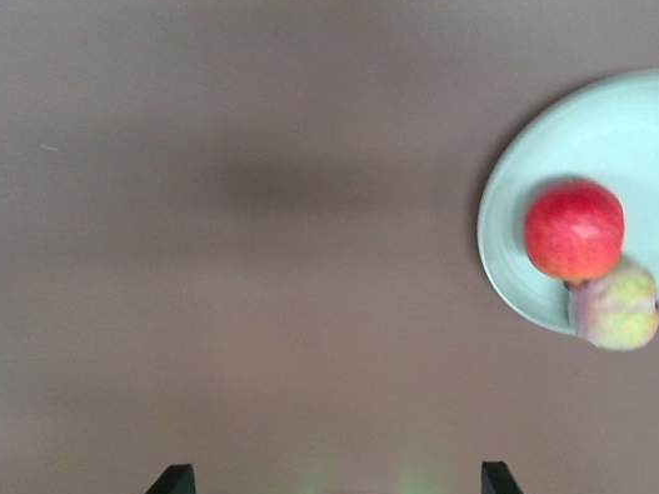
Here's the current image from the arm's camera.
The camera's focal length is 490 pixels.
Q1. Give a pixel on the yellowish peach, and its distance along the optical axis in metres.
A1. <618, 309>, 0.383 metres

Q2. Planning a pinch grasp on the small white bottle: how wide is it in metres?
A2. This photo doesn't show any small white bottle.

